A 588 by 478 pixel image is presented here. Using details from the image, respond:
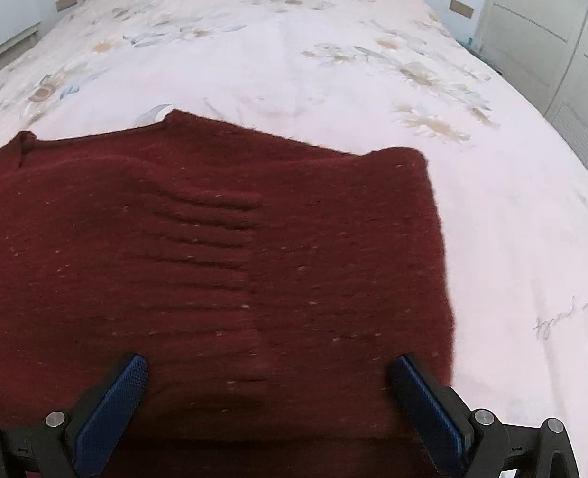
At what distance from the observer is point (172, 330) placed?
0.374ft

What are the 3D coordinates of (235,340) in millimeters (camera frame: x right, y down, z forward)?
(-24, 42, 115)

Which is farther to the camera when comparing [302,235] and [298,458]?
[302,235]

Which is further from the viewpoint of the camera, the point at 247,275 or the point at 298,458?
the point at 247,275

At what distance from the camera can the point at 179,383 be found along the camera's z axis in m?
0.099

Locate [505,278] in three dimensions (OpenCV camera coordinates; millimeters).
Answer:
(149, 23, 165)

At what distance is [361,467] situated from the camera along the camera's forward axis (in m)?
0.085

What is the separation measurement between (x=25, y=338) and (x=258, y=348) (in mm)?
125

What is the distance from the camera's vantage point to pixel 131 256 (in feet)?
0.428

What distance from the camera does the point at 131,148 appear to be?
0.182 metres

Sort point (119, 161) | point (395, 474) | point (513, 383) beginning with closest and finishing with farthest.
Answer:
point (395, 474) → point (513, 383) → point (119, 161)

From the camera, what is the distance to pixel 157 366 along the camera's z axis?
0.336ft

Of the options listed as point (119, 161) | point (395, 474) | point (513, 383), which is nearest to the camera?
point (395, 474)

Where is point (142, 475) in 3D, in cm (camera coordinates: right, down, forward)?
(-5.8, 9.1, 7.5)

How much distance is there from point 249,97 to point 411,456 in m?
0.290

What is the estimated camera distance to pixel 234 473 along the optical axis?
81 mm

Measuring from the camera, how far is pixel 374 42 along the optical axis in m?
0.456

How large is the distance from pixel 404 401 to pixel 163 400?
93 mm

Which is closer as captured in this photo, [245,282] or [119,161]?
[245,282]

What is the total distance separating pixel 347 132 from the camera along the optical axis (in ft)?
0.757

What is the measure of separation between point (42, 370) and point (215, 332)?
9.4cm

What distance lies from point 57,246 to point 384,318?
179 mm

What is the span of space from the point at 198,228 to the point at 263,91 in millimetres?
186
